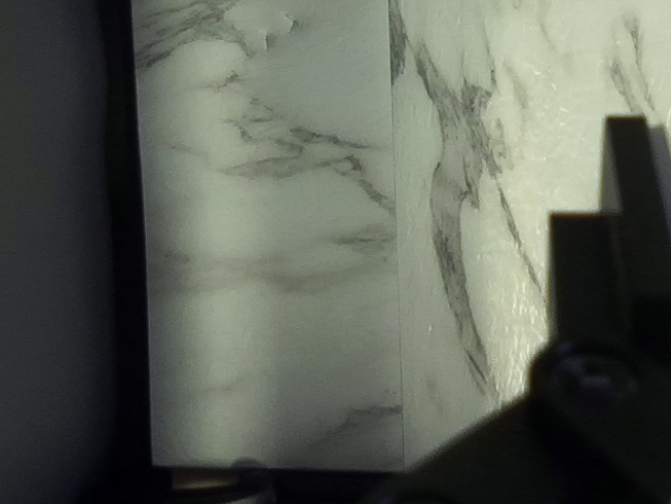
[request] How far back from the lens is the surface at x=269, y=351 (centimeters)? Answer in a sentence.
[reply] The z-distance from the camera to the surface at x=269, y=351 is 68.7 centimeters.
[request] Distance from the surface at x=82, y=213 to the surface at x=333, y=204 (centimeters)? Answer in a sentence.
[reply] Between the surface at x=333, y=204 and the surface at x=82, y=213, the distance is 14.7 centimeters.
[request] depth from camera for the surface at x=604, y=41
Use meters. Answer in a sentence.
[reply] The distance between the lens and the surface at x=604, y=41 is 0.600 meters.
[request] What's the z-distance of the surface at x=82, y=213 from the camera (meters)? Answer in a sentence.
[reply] The camera is separated from the surface at x=82, y=213 by 0.683 meters.
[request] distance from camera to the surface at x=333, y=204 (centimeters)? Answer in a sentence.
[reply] The range from the camera to the surface at x=333, y=204 is 66.1 centimeters.
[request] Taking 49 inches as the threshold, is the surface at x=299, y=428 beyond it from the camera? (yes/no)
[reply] No
